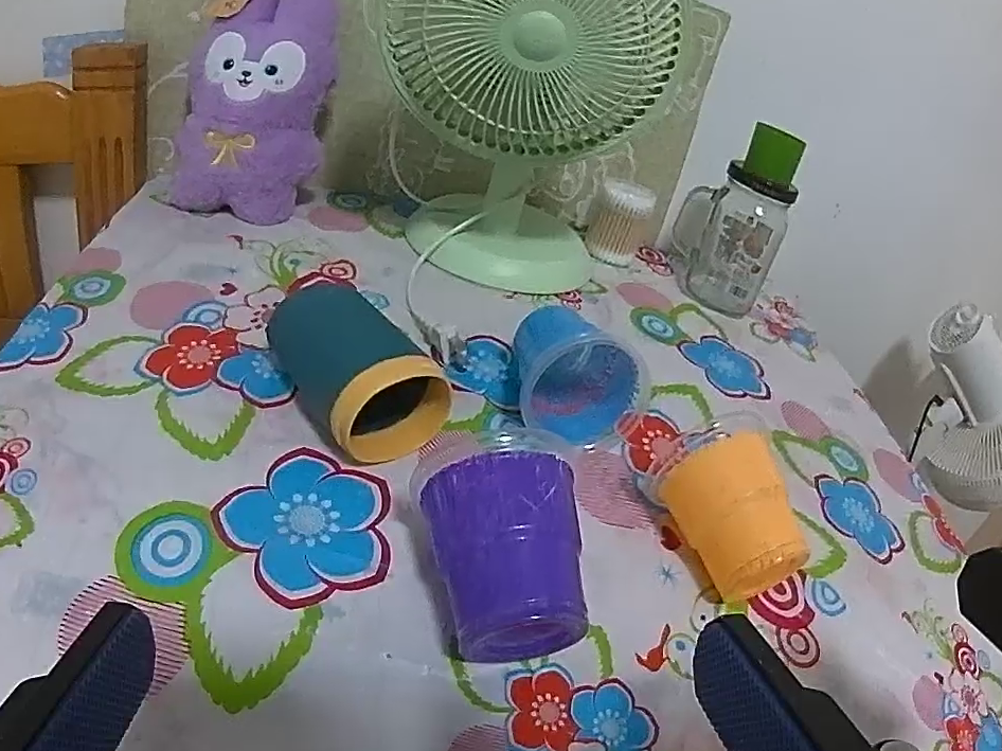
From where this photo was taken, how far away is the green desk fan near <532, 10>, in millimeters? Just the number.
354
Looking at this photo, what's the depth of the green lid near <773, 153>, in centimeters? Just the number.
49.4
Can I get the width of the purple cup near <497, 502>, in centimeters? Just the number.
6.0
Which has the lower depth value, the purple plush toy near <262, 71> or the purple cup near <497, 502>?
purple cup
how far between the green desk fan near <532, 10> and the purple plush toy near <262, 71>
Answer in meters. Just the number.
0.250
